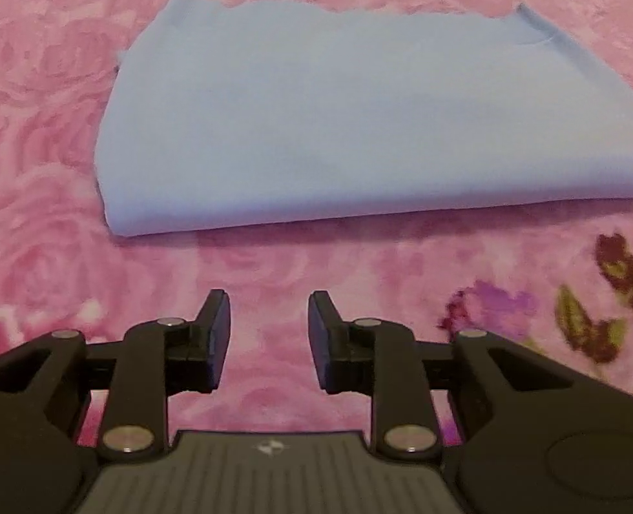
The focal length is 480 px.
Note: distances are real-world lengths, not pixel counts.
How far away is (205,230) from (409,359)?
192 mm

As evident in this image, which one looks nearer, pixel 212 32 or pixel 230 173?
pixel 230 173

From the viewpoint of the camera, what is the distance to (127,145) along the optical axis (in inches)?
10.27

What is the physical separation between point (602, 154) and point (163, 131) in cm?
30.9

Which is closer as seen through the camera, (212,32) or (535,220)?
(535,220)

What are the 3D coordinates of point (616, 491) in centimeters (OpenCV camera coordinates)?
(4.0, 3.3, 4.9)

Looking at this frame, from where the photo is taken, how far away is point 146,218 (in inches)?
9.70

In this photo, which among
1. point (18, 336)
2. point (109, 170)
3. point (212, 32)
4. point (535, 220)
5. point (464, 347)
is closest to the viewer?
point (464, 347)

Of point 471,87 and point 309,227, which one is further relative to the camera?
point 471,87

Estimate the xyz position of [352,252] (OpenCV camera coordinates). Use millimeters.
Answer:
(20, -2, 266)

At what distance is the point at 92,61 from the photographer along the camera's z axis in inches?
13.65

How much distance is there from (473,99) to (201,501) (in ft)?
1.185

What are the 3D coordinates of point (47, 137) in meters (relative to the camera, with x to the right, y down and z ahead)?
(-0.186, -0.079, 0.288)

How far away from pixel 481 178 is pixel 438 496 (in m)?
0.255

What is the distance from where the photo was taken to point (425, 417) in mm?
72

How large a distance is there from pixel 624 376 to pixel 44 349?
286 millimetres

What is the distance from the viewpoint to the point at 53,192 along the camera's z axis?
26.2 cm

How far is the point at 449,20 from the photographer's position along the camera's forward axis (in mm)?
418

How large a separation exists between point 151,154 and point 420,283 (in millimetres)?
170

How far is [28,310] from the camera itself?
0.705ft

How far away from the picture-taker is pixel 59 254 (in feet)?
0.779

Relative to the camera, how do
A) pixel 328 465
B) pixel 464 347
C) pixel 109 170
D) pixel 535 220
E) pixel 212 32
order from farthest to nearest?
pixel 212 32, pixel 535 220, pixel 109 170, pixel 464 347, pixel 328 465

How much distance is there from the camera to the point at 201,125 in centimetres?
29.0
